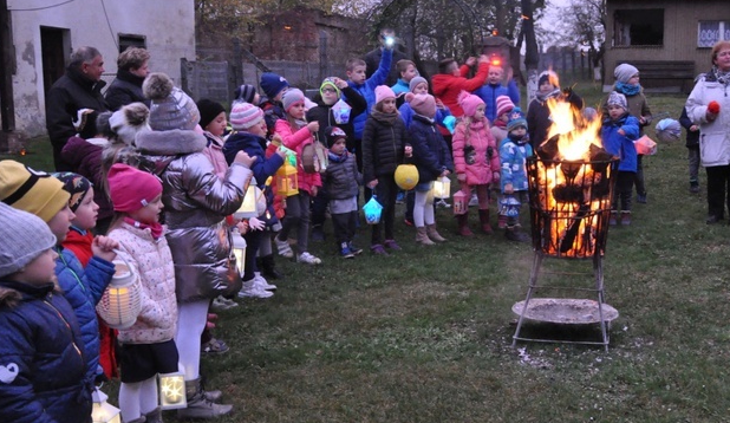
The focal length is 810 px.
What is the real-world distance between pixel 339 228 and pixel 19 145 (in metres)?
8.24

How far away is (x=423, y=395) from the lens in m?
4.62

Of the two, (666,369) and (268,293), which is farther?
(268,293)

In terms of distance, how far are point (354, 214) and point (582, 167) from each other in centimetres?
343

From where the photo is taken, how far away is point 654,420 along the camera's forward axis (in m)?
4.21

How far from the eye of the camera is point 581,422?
4.24 metres

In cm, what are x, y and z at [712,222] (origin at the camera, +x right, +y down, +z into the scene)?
(387, 12, 893)

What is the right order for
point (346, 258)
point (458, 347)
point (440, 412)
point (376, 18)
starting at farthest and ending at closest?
1. point (376, 18)
2. point (346, 258)
3. point (458, 347)
4. point (440, 412)

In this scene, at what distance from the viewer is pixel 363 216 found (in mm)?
9907

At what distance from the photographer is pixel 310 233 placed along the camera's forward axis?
29.9 ft

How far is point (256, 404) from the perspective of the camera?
180 inches

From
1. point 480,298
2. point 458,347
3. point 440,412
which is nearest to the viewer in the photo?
point 440,412

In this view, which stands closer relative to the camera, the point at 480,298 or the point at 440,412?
the point at 440,412

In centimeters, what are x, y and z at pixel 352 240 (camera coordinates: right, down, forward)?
(-13, 31, 859)

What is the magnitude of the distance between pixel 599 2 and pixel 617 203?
32024 millimetres

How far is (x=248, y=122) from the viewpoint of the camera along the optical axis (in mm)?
5759

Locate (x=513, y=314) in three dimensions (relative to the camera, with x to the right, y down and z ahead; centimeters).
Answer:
(111, 77, 601)

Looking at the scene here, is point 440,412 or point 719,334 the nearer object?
point 440,412

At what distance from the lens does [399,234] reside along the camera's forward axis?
9076mm

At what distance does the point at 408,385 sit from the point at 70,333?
2.40 meters

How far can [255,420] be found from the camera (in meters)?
4.39

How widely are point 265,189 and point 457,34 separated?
1133cm

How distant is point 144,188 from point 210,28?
104 ft
